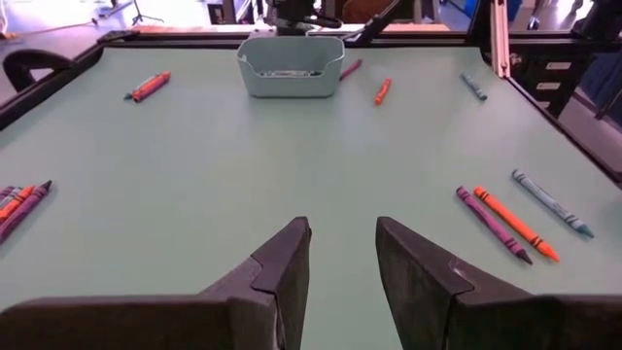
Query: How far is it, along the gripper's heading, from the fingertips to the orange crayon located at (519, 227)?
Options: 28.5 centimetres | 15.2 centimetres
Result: 15.2 centimetres
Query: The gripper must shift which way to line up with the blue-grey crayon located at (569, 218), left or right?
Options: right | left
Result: right
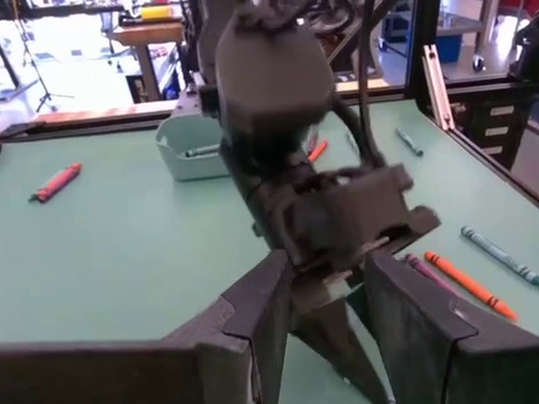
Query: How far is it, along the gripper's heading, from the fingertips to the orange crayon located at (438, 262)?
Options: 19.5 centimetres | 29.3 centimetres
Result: 19.5 centimetres
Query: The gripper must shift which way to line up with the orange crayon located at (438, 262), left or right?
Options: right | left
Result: right
